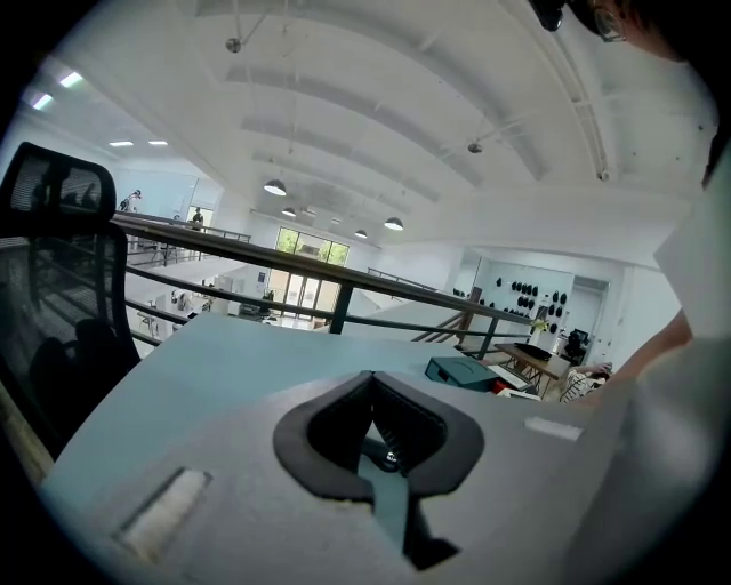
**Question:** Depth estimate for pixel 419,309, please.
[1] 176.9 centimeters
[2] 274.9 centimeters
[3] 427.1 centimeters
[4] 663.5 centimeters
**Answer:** [2]

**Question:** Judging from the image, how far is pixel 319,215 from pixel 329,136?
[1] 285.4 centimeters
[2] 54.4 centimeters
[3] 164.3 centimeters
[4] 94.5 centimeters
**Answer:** [1]

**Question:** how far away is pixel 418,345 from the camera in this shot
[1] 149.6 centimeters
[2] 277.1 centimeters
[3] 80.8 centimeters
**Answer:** [3]

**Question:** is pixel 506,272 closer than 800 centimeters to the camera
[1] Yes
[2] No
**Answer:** [1]

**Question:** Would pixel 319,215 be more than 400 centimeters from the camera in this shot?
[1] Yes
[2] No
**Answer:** [1]

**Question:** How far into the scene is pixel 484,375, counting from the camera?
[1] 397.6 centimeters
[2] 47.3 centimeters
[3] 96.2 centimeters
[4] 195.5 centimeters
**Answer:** [2]

